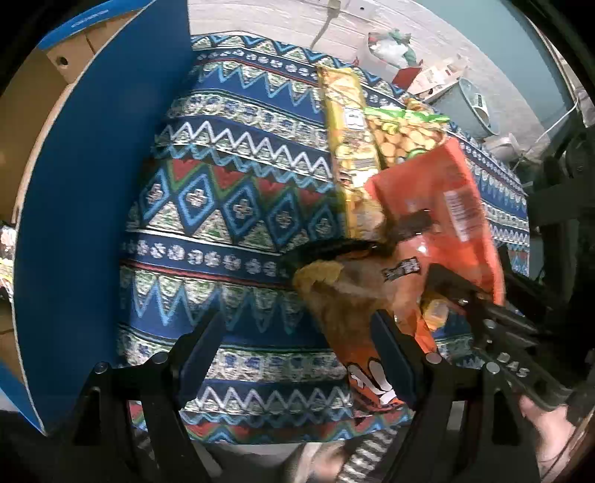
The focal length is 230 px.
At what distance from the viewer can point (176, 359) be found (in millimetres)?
69

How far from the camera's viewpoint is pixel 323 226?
0.638 feet

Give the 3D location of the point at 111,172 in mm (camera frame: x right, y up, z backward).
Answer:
(-118, 49, -103)

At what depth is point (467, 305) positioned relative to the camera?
110mm

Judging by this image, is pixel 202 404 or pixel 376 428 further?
pixel 376 428

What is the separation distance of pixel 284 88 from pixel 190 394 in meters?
0.245

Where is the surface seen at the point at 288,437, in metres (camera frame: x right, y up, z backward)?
(-0.007, -0.160, -0.147)

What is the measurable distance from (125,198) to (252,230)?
10.4cm

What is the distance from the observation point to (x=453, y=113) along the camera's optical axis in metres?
0.532

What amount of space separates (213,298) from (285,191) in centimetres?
10.1

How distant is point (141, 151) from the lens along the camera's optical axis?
0.446 ft

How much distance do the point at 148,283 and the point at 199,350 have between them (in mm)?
90

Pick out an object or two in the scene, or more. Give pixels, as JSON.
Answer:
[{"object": "blue box", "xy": [93, 186]}, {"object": "orange bag", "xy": [357, 297]}]

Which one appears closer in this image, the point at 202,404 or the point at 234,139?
the point at 202,404

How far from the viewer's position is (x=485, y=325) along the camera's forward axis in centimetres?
9.1

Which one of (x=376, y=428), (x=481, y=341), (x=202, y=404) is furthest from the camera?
(x=376, y=428)

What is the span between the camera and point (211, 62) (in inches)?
6.28

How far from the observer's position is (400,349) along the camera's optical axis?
0.072 meters
